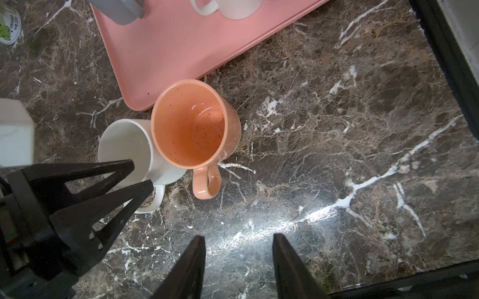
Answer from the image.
Query: From the gripper, is the pink tray seen at (175,45) toward the left or right edge of the image?
Result: left
Query: Image question: is the pink tray seen at (175,45) up or down from the white mug seen at (127,139)?
Result: up
Query: From the handle seen at (205,190), is the gripper toward the left or right edge of the image?
Result: right
Query: Which lateral direction increases the gripper's distance from the white mug seen at (127,139)?
Result: right
Query: Image question: is the pink tray seen at (175,45) up or down from the handle seen at (205,190)?
Result: up
Query: To reach where the pink tray seen at (175,45) sits, must the handle seen at (205,190) move closer to the camera or farther from the camera?
Result: farther
